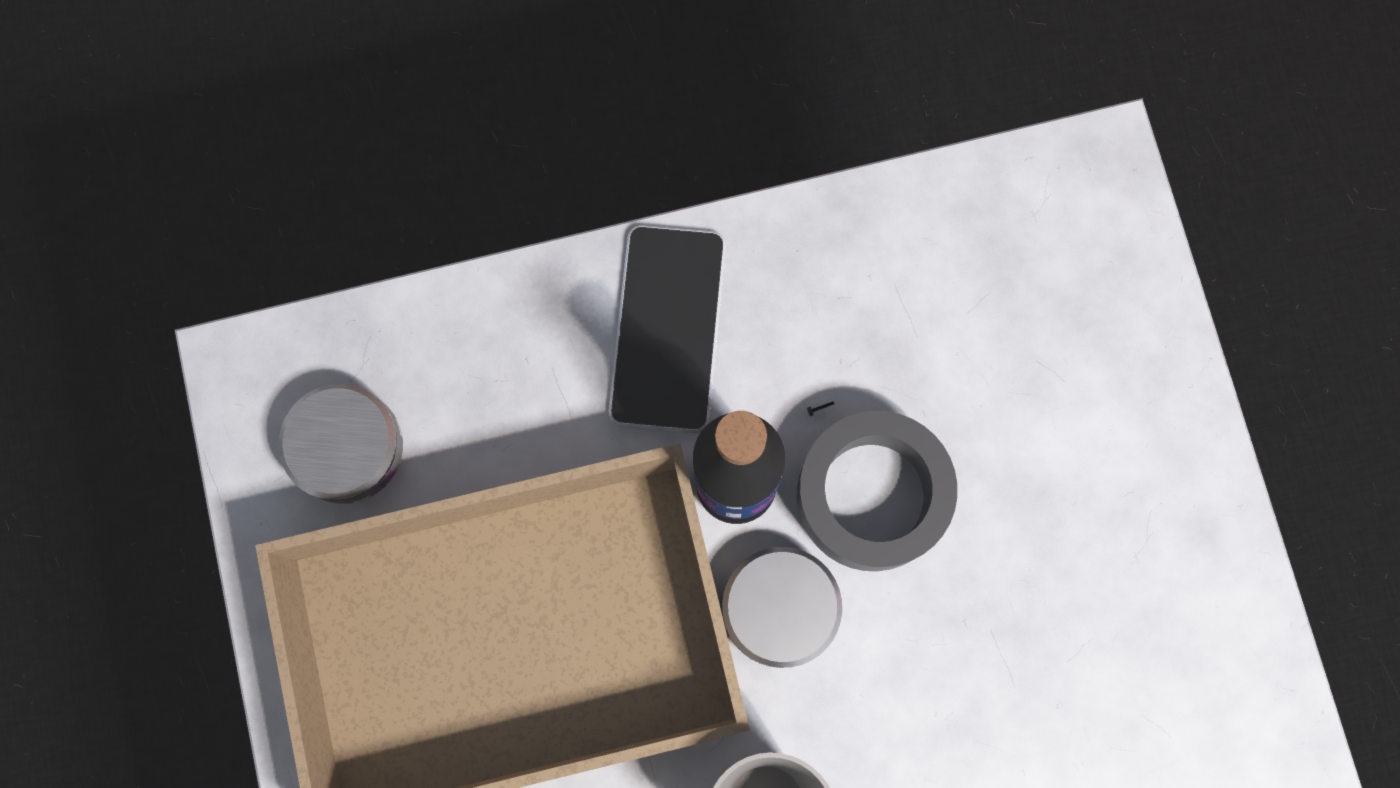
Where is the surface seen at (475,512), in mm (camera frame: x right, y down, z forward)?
(-161, 85, 1054)

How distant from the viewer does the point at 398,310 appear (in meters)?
1.112

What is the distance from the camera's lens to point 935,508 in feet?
3.385

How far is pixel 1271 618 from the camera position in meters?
1.062

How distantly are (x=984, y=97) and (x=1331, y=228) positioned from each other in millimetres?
485

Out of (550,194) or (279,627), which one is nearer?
(279,627)

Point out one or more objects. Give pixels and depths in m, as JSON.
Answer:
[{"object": "phone", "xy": [667, 329], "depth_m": 1.098}, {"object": "can", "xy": [782, 607], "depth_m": 1.033}]

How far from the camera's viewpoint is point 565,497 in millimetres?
1082

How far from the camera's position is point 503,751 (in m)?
1.049

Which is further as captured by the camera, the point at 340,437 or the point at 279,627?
the point at 340,437

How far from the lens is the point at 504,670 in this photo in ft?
3.476

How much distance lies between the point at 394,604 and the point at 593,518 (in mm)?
157

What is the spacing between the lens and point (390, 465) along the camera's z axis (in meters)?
1.062

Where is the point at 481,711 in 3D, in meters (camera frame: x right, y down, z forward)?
(-0.157, 0.228, 1.054)

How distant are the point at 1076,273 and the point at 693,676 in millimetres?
417

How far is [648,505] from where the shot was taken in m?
1.080

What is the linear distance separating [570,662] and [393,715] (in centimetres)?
13.2
